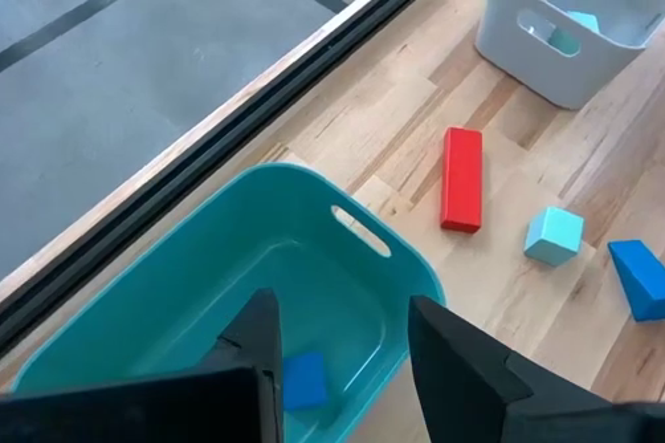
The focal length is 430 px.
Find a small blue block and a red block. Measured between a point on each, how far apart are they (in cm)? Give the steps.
Small blue block: pixel (305, 390), depth: about 26.7 cm
Red block: pixel (464, 141), depth: about 36.0 cm
Difference across the image: about 21.8 cm
Depth difference = 36.0 - 26.7 = 9.3 cm
Straight-line distance = sqrt(difference across the image^2 + depth difference^2) = sqrt(21.8^2 + 9.3^2) = 23.7 cm
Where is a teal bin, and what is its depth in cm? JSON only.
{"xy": [264, 238], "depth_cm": 31.3}
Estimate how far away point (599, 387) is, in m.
0.30
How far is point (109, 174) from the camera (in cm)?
130.1
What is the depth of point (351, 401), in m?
0.28
